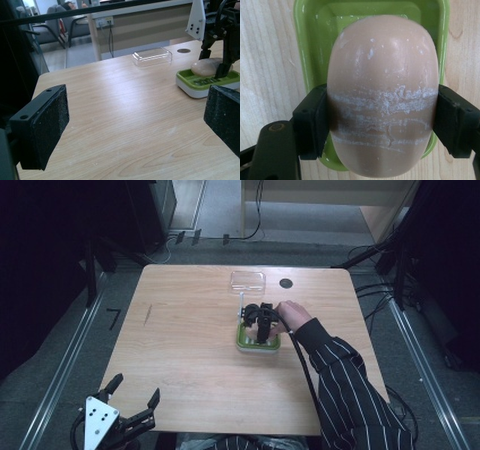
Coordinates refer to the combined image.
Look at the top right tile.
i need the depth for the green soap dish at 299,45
9.5 cm
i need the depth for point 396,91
6.1 cm
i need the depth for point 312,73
10.1 cm
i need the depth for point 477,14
12.8 cm
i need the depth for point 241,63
13.0 cm
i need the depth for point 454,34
13.3 cm
